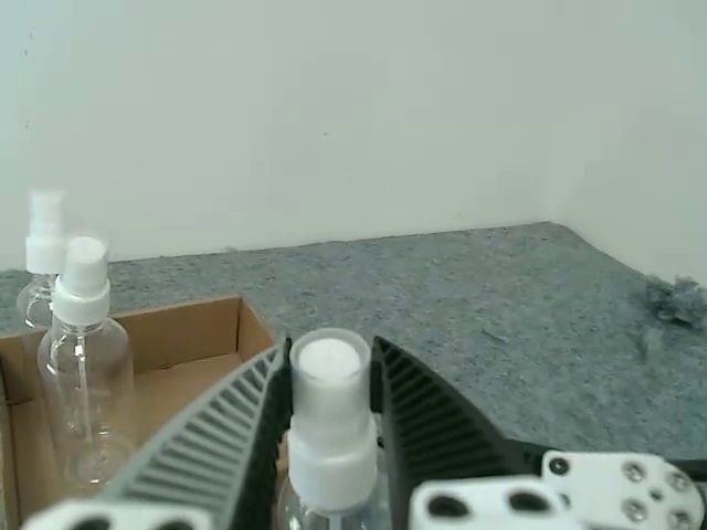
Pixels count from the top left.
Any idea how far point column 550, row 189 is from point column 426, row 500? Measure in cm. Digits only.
78.1

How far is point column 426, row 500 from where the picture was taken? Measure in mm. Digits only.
75

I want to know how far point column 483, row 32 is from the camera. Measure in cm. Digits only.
56.9

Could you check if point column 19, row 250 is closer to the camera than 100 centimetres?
yep

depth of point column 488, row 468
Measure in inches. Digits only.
3.3

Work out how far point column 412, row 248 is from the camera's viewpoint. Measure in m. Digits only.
0.636

